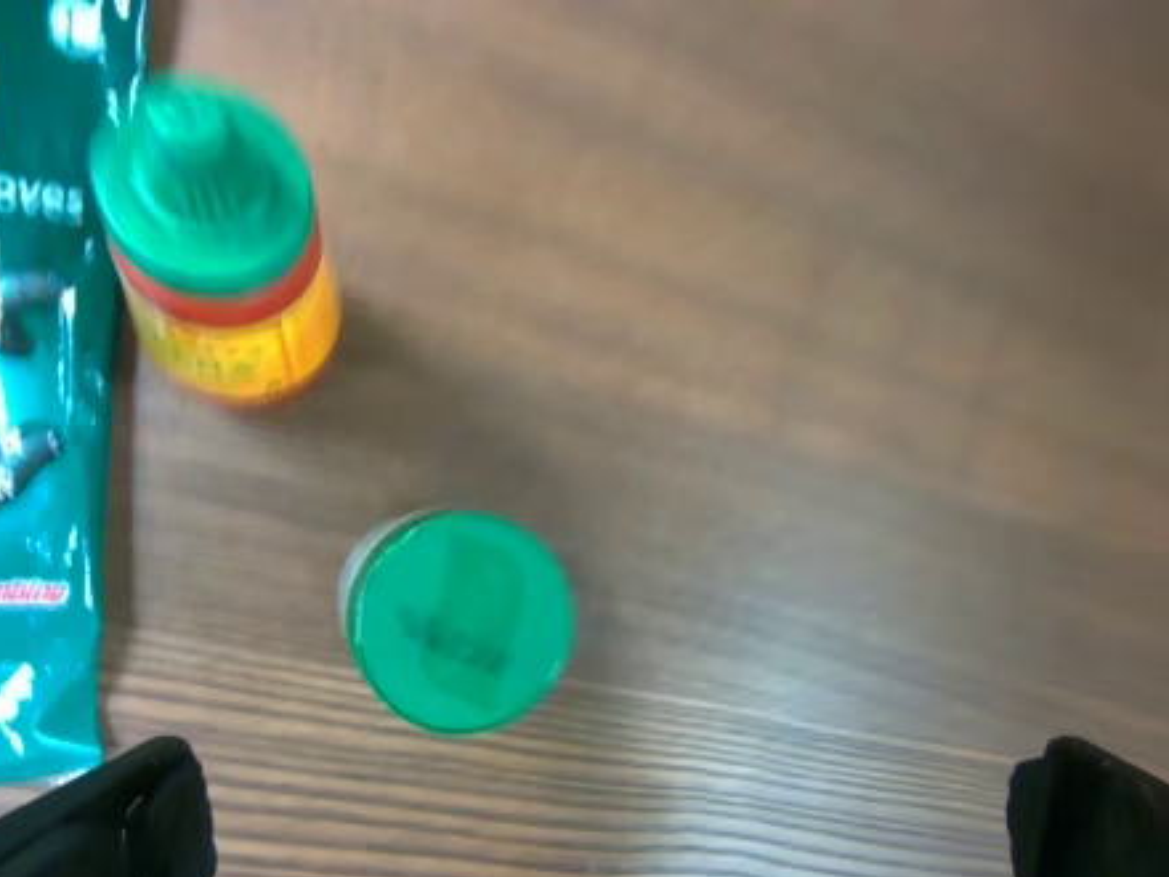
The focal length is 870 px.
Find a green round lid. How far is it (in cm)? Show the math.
Pixel: (458, 601)
Edges: (373, 687), (552, 553)
Apparent size = √((552 − 373)² + (687 − 553)²) = 224 px
Actual size ≈ 6.4 cm
Distance from the camera = focal length × actual size ÷ apparent size = 870 × 6.4 ÷ 224 = 24.9 cm
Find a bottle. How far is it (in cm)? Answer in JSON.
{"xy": [200, 168], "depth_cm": 15.8}
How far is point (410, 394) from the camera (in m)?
0.330
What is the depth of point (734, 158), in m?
0.383
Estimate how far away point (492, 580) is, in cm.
25.6
